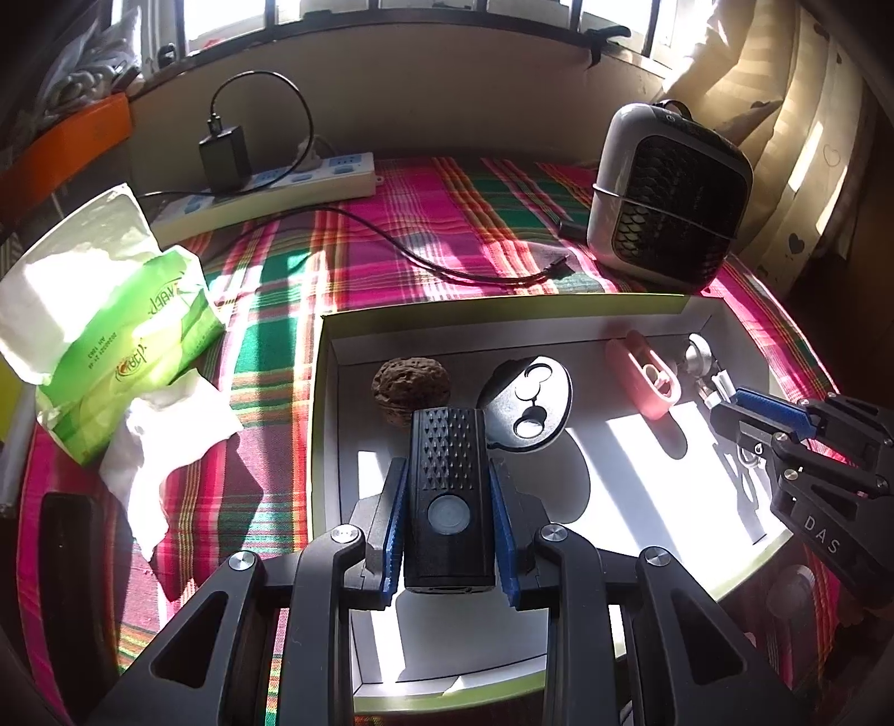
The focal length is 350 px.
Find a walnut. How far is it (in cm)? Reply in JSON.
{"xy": [412, 385], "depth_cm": 13.2}
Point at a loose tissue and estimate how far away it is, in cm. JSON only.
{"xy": [167, 436], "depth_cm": 11.8}
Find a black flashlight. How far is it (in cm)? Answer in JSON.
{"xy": [448, 492], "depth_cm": 10.6}
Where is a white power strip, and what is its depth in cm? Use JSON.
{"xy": [268, 192], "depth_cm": 25.5}
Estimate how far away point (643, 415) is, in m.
0.156
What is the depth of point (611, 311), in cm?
16.5
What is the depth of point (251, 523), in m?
0.117
